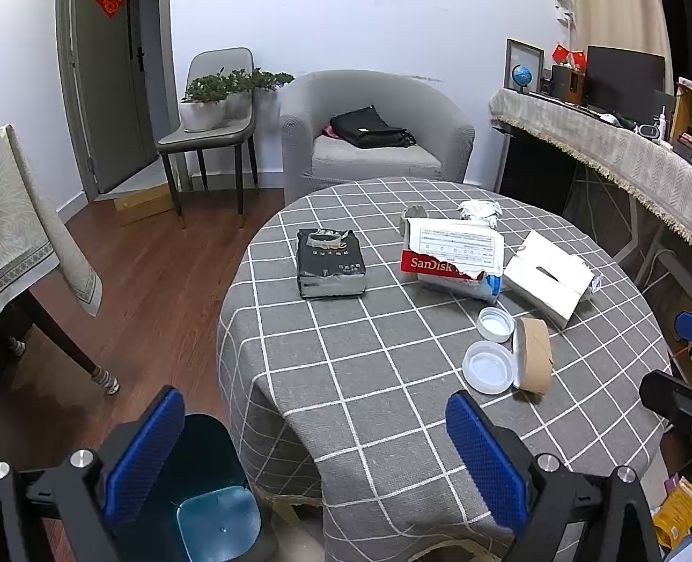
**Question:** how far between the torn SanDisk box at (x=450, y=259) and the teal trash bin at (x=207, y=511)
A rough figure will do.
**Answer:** 0.65 metres

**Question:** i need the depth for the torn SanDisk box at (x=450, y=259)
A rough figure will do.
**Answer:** 0.24 metres

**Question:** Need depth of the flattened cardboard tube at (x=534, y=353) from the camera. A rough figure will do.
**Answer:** 0.19 metres

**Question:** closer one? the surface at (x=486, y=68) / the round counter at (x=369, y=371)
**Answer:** the round counter at (x=369, y=371)

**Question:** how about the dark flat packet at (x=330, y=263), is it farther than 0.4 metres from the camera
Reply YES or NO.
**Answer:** NO

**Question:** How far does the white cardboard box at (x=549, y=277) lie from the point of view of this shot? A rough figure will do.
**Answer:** 0.25 metres

